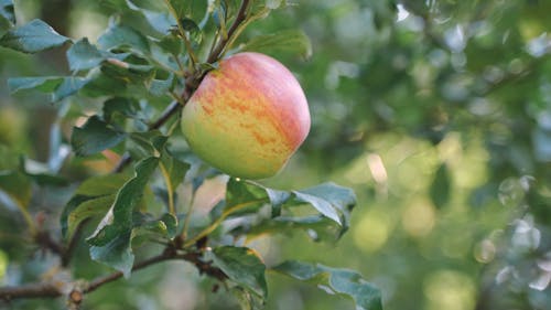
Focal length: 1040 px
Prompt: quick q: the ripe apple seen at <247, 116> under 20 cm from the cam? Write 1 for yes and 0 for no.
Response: 0

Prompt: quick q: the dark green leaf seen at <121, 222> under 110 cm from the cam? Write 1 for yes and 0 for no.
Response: 1

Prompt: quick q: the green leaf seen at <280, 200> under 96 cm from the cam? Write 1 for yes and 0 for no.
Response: 1

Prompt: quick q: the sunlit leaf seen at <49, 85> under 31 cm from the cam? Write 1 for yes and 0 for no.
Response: 0

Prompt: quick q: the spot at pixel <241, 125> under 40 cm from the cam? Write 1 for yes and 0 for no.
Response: 0

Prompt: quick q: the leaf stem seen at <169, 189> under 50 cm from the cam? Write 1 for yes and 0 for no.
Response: 0

